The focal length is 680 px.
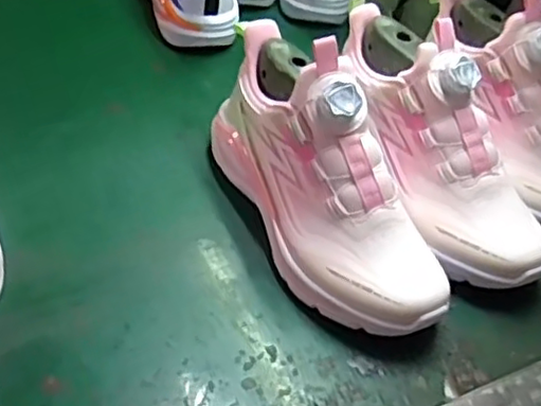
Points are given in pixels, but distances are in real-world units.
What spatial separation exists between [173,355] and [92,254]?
10.2cm

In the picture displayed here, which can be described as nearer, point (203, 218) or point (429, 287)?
point (429, 287)

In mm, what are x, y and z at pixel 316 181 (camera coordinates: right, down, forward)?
(32, -15, 493)

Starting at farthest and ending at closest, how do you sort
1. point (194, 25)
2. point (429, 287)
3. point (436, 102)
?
point (194, 25), point (436, 102), point (429, 287)

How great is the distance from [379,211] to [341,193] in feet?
0.099

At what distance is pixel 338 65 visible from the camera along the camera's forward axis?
486 mm

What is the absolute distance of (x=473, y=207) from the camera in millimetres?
529

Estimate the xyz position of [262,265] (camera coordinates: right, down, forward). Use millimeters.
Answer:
(-7, 48, 525)

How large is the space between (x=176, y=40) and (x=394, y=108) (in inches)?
11.26

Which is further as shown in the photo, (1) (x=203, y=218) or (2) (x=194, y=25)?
(2) (x=194, y=25)

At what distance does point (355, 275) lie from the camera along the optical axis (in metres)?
0.477

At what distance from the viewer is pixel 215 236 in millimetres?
536

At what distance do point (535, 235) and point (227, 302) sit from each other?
9.38 inches

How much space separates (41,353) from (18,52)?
30.9 centimetres

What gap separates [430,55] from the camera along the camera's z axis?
1.722ft

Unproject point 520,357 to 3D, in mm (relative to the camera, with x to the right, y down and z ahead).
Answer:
(178, 110, 507)

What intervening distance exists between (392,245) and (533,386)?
12.4 cm

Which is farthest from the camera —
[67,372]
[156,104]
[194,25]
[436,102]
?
[194,25]

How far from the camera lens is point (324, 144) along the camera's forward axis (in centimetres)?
48.6

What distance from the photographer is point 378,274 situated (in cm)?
47.6

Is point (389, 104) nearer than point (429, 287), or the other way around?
point (429, 287)

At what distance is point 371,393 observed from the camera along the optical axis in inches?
18.09

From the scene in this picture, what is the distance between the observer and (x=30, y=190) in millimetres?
525
